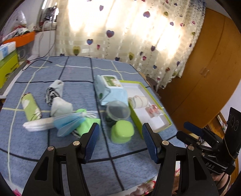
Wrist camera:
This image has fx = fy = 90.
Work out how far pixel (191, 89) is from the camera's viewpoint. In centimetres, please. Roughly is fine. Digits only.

81

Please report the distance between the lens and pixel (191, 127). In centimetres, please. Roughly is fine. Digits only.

16

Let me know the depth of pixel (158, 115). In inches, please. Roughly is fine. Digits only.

14

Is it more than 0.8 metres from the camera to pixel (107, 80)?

no

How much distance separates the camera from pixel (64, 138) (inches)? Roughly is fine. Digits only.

8

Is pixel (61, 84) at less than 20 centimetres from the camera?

no

